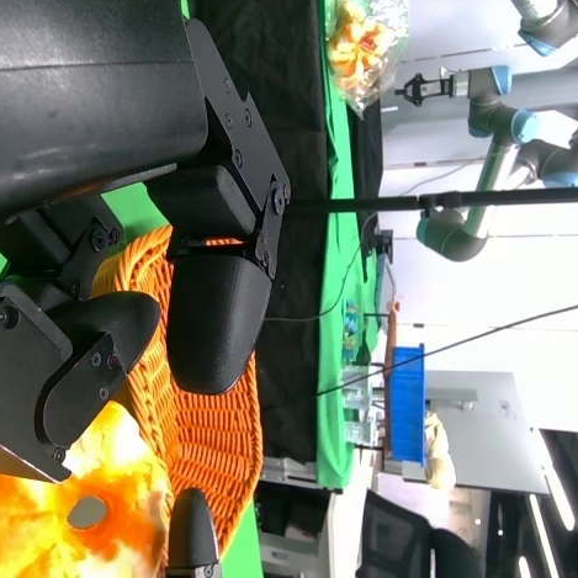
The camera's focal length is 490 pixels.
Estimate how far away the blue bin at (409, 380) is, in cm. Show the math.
Real size ≈ 26.2 cm
Opposite edges: (407, 348), (407, 461)
Size in the image = 461 - 348 = 113 px
Distance from the camera = focal length × real size / size in the image = 490 × 26.2 / 113 = 113.6 cm
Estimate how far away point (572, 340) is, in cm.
195.8
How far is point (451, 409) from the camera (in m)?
1.491
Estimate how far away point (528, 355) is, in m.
2.041
